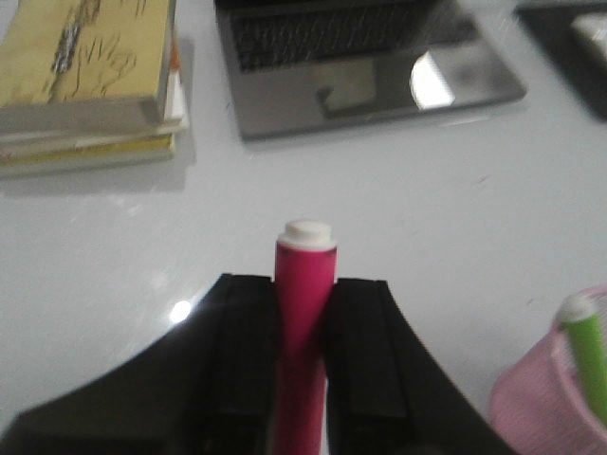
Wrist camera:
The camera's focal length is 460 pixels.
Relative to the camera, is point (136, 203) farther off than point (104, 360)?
Yes
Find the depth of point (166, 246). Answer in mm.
373 millimeters
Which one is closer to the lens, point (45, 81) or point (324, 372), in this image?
Point (324, 372)
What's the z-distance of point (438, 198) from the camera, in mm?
414 millimeters
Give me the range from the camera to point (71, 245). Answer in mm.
371 millimeters
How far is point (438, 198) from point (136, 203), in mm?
263 millimeters
